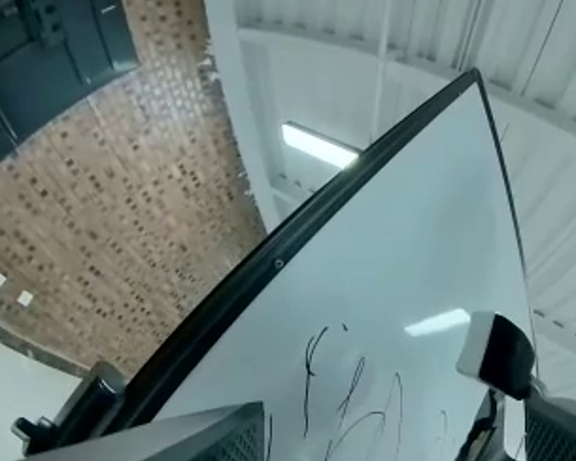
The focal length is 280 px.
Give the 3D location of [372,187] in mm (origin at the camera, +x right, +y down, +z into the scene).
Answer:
(73, -39, 246)

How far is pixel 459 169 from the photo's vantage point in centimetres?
33.6

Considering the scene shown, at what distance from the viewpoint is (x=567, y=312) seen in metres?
1.63

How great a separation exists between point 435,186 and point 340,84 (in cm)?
198.7

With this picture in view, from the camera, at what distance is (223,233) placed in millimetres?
3142

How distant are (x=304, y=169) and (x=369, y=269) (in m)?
2.93

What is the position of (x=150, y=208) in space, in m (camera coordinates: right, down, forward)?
(-1.116, -0.181, 2.404)

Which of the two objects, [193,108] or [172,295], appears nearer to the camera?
[193,108]

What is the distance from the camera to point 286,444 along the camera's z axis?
192mm

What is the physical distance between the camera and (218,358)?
0.17 meters

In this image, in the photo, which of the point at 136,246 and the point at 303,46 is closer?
the point at 303,46

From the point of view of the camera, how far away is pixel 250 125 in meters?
2.78

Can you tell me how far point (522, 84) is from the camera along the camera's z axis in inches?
43.74

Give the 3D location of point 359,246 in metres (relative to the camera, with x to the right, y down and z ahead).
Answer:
(0.059, 0.013, 0.237)

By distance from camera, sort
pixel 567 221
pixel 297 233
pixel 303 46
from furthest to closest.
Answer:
pixel 303 46
pixel 567 221
pixel 297 233

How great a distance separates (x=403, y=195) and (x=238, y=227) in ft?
10.10

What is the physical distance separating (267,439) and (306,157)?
289.9 centimetres

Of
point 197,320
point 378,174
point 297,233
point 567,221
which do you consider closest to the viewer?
point 197,320

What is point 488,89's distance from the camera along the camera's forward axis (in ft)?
3.98

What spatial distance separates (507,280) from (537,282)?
2.10 metres

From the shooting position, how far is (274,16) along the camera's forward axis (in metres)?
2.09

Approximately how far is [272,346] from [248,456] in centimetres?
11.0
